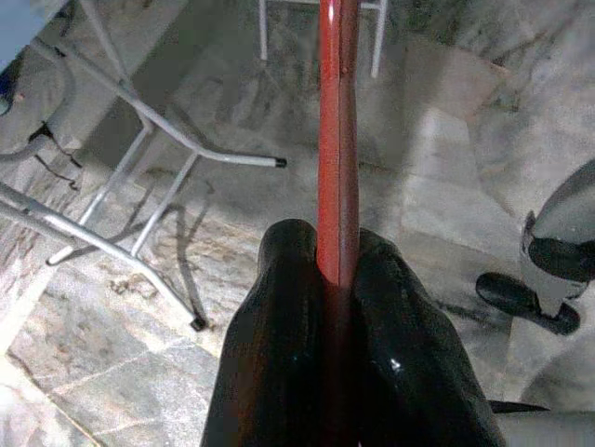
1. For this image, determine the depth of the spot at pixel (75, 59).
29.9 in.
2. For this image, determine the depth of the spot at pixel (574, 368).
27.6 in.
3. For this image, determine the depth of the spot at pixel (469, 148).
37.4 in.
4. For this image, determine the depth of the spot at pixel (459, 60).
42.3 in.
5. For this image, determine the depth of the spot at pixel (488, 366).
28.4 in.
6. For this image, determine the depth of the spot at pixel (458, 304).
30.9 in.
